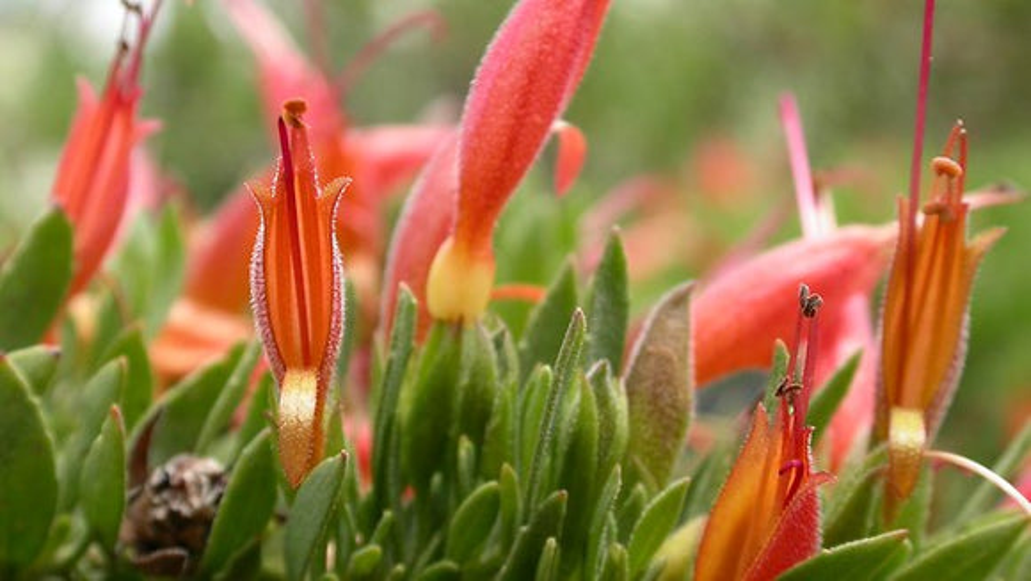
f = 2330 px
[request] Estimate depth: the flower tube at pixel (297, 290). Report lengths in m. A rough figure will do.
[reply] 0.15
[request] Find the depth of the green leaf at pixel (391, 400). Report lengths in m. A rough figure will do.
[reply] 0.17
